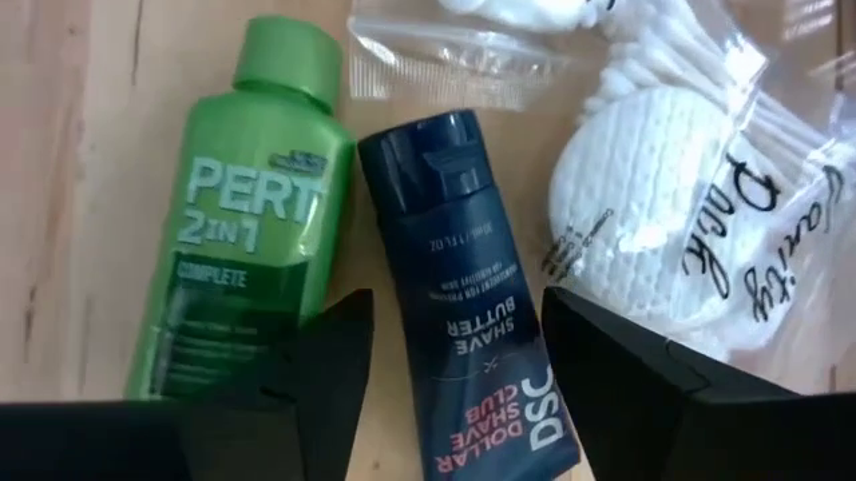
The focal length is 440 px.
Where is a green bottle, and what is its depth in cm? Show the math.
Pixel: (260, 191)
Edges: (173, 199), (335, 237)
Apparent span = sqrt((335 - 173)^2 + (237 - 199)^2) = 166 px
Physical span: about 3.3 cm
Depth = focal length * physical span / apparent span = 440 * 3.3 / 166 = 8.7 cm
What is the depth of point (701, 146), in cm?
10.7
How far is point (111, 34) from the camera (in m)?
0.107
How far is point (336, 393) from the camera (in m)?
0.075
